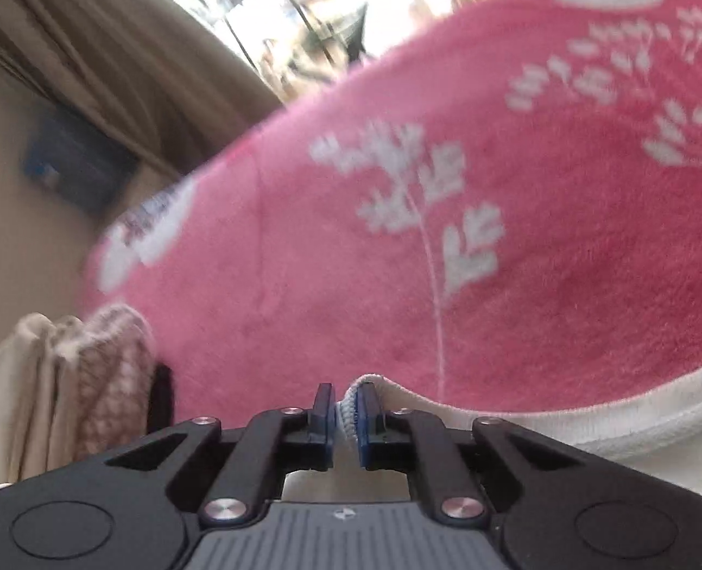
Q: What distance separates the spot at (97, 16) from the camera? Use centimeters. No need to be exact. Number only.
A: 79
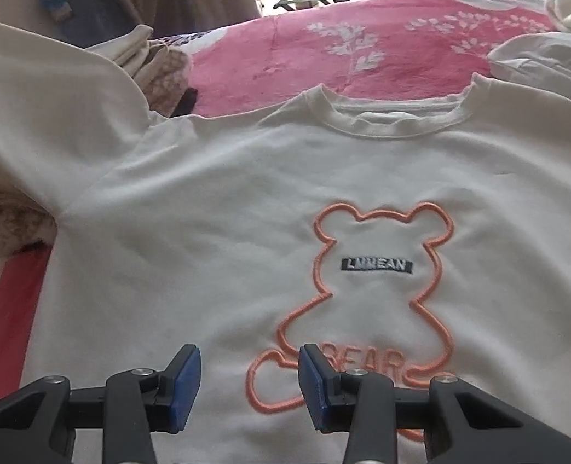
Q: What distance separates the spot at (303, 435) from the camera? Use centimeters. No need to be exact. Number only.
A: 21
